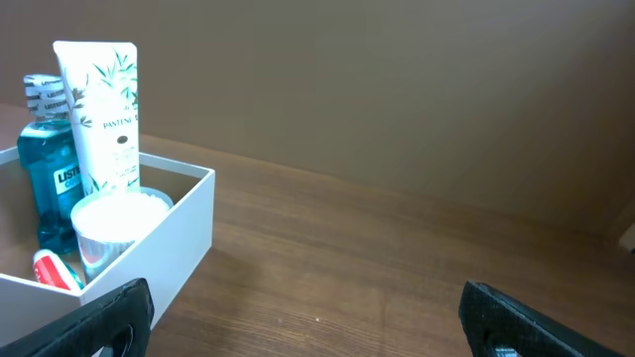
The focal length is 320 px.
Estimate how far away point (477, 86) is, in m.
0.532
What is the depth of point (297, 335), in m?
0.297
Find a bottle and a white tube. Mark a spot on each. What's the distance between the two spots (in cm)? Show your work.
Bottle: at (47, 152), depth ≈ 27.7 cm
White tube: at (97, 63), depth ≈ 26.9 cm
Gap in the image plane ≈ 8.9 cm
Depth gap = 27.7 - 26.9 = 0.8 cm
Total distance = √(gap in the image plane² + depth gap²) = √(8.9² + 0.8²) = 8.9 cm
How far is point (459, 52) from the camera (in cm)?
51.3
